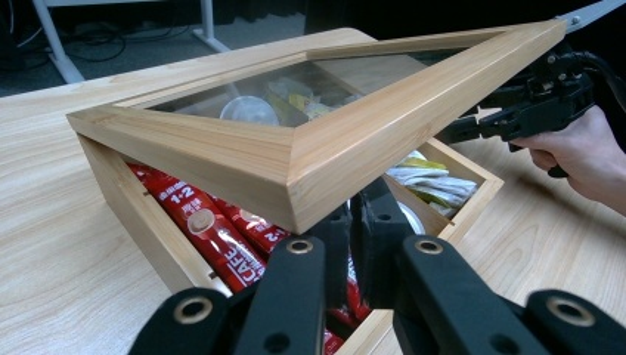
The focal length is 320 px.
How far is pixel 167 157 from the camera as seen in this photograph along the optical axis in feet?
0.37

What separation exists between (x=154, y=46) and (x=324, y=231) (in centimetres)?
208.4

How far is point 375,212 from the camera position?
3.14 inches

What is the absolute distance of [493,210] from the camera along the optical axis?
344mm

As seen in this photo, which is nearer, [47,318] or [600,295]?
[47,318]

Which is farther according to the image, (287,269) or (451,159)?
(451,159)

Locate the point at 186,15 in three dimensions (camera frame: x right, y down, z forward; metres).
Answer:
(-0.827, -1.061, 2.083)

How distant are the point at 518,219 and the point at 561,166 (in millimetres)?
71

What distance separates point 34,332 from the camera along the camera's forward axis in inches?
7.67

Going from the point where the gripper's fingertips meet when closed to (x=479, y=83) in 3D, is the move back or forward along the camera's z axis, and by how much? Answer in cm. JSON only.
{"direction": "forward", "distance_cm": 2.6}

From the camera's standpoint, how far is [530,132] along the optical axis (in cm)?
30.4

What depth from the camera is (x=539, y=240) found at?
1.065 feet

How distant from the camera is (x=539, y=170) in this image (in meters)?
0.41

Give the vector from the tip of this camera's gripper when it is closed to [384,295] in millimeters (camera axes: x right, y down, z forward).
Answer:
(8, 22, -33)

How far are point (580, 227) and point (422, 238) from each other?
0.39m

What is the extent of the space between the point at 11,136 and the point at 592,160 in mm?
559

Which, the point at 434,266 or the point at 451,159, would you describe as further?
the point at 451,159

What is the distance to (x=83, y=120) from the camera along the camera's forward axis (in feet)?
0.64

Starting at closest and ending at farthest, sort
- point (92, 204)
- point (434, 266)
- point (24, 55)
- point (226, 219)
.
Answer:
point (434, 266) → point (226, 219) → point (92, 204) → point (24, 55)

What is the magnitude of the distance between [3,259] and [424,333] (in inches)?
11.23

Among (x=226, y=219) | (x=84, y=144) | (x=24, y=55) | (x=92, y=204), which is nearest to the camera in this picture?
(x=226, y=219)

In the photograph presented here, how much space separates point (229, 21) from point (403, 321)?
8.317 feet

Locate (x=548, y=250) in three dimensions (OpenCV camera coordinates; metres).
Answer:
(0.234, 0.072, 0.316)

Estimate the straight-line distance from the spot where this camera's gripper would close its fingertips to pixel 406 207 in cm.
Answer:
13.5

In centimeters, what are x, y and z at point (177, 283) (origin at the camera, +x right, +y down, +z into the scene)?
(-8.1, 6.3, 19.1)

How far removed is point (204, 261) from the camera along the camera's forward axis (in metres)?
0.17

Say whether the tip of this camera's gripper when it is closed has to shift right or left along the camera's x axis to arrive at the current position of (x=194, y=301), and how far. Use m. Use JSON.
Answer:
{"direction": "left", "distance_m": 0.031}
